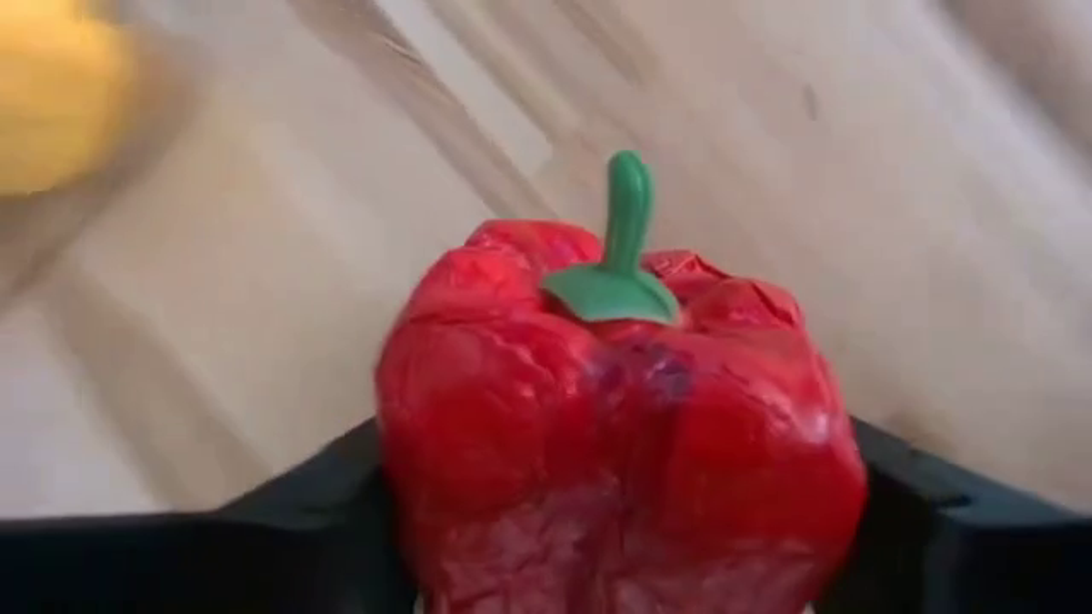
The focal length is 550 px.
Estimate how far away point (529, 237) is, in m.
0.08
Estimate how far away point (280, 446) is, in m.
0.14
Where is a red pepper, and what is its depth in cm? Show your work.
Pixel: (623, 428)
Edge pixels: (377, 388), (836, 388)
Span in the image = 836 - 377 = 459 px
Actual span ≈ 5.7 cm
Distance from the camera = focal length · actual span / span in the image = 550 · 5.7 / 459 = 6.8 cm
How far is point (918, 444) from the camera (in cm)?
12.0
